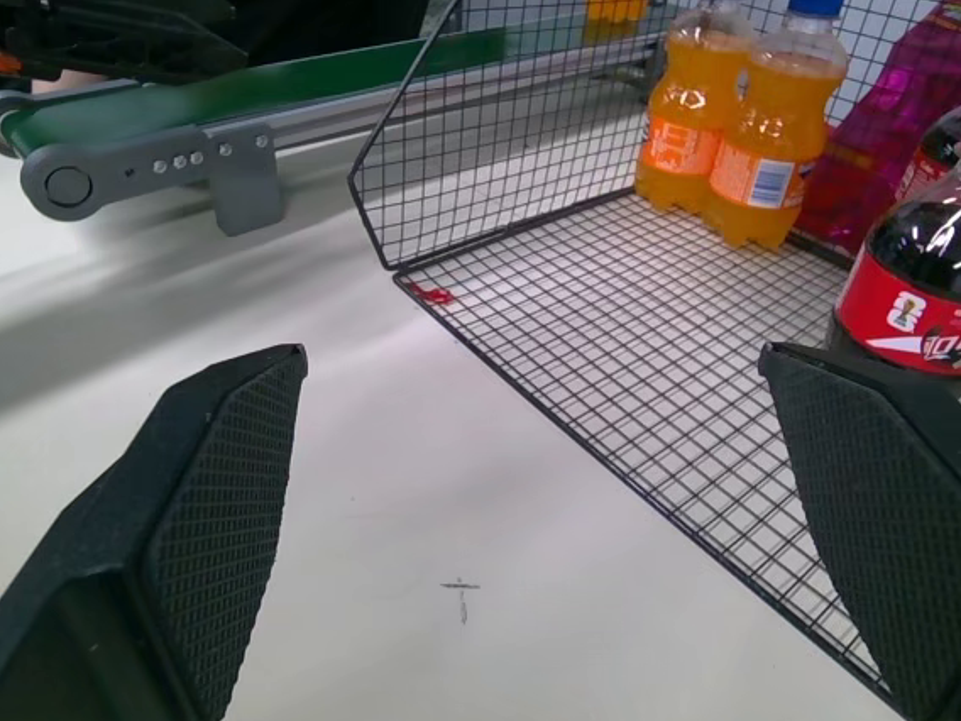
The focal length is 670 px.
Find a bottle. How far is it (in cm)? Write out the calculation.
Pixel: (797, 65)
Edge pixels: (744, 101), (826, 128)
Apparent span = √((826 − 744)² + (128 − 101)²) = 86 px
Actual span ≈ 5.1 cm
Distance from the camera = focal length × actual span ÷ apparent span = 670 × 5.1 ÷ 86 = 39.7 cm
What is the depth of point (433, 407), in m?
0.313
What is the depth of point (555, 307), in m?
0.385
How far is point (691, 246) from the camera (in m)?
0.449
